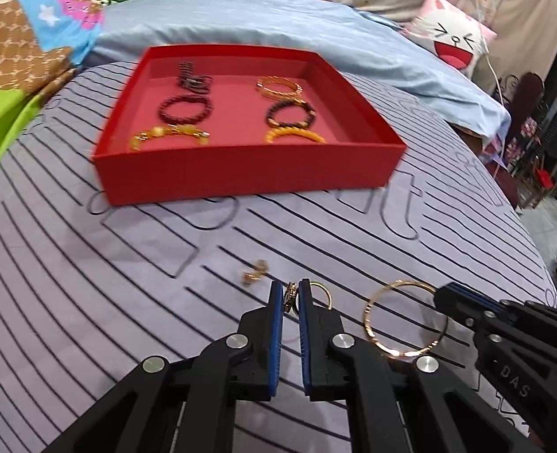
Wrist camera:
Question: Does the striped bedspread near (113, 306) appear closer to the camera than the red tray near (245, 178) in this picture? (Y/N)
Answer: Y

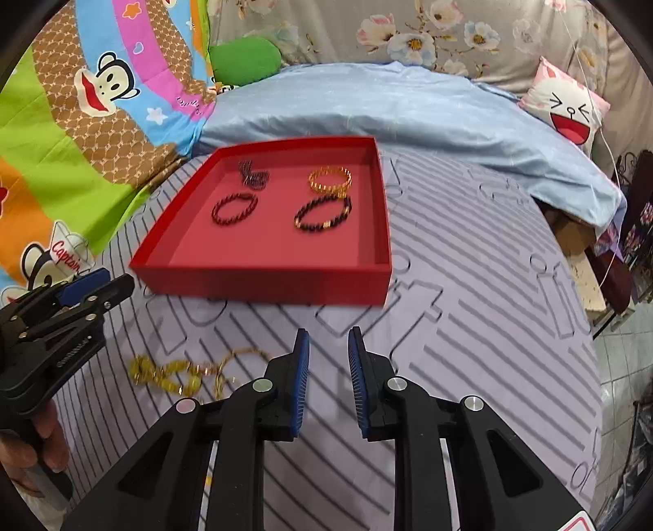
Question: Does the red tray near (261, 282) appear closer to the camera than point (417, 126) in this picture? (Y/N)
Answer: Y

